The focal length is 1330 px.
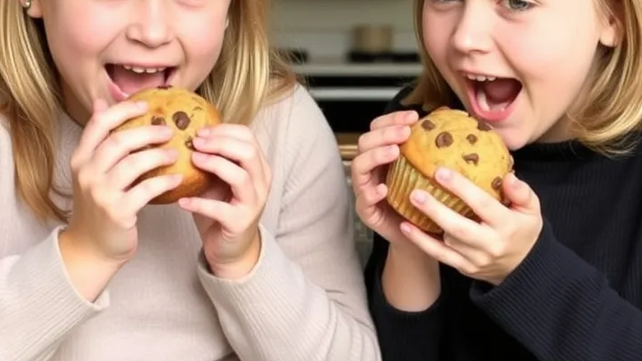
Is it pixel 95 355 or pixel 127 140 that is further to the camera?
pixel 95 355

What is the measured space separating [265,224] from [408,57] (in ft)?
13.6

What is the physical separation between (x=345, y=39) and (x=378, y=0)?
0.78 feet

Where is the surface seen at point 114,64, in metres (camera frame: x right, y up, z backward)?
(-0.23, 0.13, -1.47)

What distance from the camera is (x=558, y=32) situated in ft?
4.75

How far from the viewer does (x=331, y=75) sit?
547cm

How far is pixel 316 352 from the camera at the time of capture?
57.4 inches

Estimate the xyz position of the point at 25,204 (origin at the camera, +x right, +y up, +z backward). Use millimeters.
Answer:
(-342, -28, -1533)

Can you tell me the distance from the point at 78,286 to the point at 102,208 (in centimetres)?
11

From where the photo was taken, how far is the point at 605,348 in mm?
1375

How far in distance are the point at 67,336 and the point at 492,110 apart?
0.54m

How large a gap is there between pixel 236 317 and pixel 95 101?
0.28m

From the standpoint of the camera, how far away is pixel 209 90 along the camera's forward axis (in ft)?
5.40

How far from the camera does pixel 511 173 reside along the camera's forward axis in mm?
1302

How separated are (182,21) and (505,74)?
358mm

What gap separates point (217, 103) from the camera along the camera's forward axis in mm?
1633

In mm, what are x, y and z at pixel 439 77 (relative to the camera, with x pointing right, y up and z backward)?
(147, 128, -1655)

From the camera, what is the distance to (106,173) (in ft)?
4.13

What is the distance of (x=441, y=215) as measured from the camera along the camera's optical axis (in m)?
1.28

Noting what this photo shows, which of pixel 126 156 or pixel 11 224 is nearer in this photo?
pixel 126 156

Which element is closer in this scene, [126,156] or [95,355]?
[126,156]
